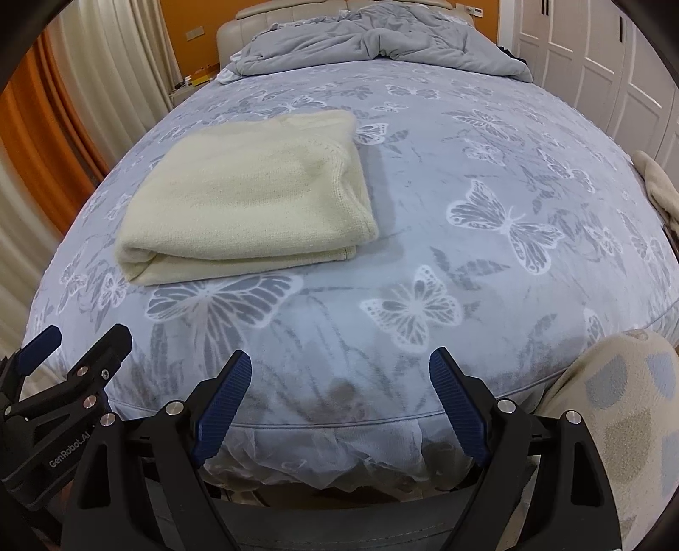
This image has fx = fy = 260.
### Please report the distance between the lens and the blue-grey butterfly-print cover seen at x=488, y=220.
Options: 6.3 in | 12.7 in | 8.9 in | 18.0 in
8.9 in

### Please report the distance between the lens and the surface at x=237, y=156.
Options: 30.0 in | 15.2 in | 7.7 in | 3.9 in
7.7 in

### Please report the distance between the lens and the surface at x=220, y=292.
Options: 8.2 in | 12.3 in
8.2 in

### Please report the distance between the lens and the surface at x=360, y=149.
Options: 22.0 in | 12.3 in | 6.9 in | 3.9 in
12.3 in

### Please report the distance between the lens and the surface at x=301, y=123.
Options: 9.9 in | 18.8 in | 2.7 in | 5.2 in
9.9 in

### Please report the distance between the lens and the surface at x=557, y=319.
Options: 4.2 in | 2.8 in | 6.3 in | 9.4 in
6.3 in

